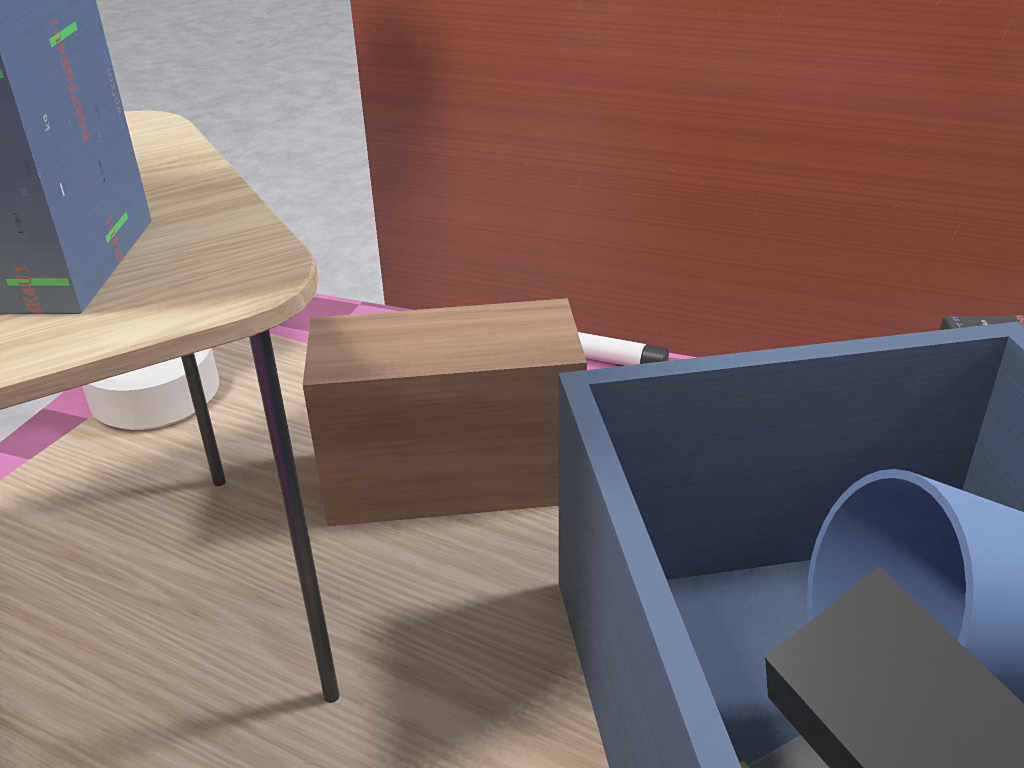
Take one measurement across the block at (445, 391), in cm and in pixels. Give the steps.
Physical size: about 10.6 cm
Edge pixels: (438, 308), (457, 514)
Apparent size = sqrt((457 - 438)^2 + (514 - 308)^2) = 207 px
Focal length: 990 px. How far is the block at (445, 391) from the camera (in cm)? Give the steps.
Depth = focal length * physical size / apparent size = 990 * 10.6 / 207 = 50.7 cm
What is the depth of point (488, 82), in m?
0.875
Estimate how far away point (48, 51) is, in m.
0.272
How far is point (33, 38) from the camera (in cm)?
26.4
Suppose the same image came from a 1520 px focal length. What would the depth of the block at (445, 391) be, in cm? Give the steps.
Depth = focal length * physical size / apparent size = 1520 * 10.6 / 207 = 77.8 cm
